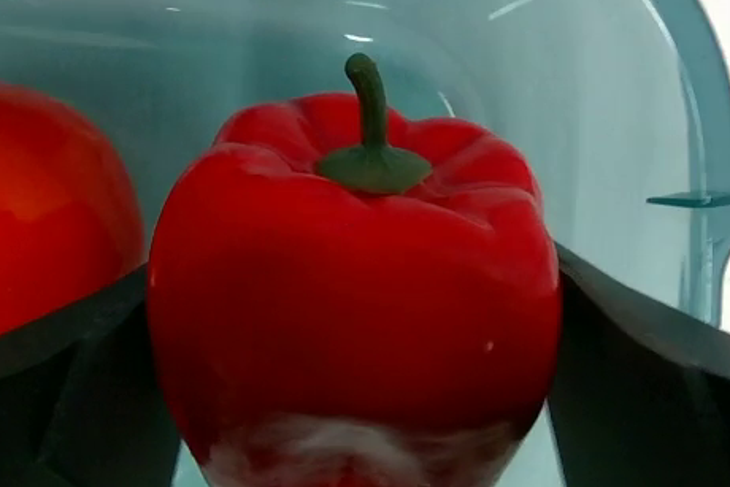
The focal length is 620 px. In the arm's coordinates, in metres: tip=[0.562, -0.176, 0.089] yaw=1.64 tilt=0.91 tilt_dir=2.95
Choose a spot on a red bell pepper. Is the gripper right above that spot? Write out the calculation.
Red bell pepper: pixel (354, 268)
Where the gripper would land: (366, 253)
Offset right in the picture ≈ -0.021 m
Offset up in the picture ≈ 0.006 m, after correcting for the viewing angle (in raw pixels, the point is below the landing spot)
Picture right, in the arm's axes = (cos(yaw), sin(yaw)) = (cos(1.64), sin(1.64)) = (-0.069, 0.998)
Picture up, in the arm's axes = (-sin(yaw), cos(yaw)) = (-0.998, -0.069)
Move = offset right · picture right + offset up · picture up = -0.021 · (-0.069, 0.998) + 0.006 · (-0.998, -0.069) = (-0.005, -0.021) m
New position = tip + move = (0.562, -0.176) + (-0.005, -0.021) = (0.557, -0.197) m
Length of the move = √((-0.005)² + (-0.021)²) = 0.022 m
Lined up (within 0.02 m)? 0.022 ≥ 0.02, so no
